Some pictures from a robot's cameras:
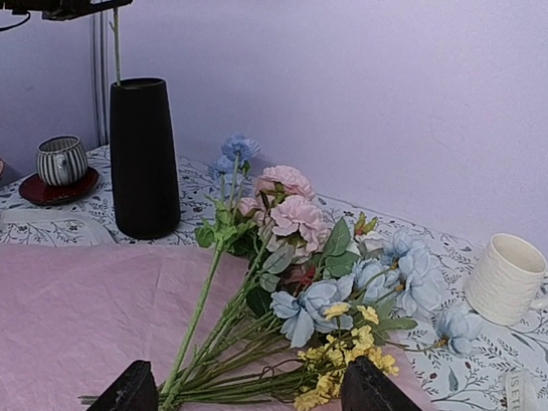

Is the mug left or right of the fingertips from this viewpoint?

right

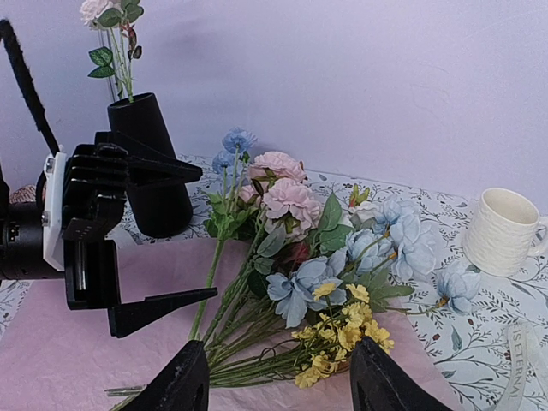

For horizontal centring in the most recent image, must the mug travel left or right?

left

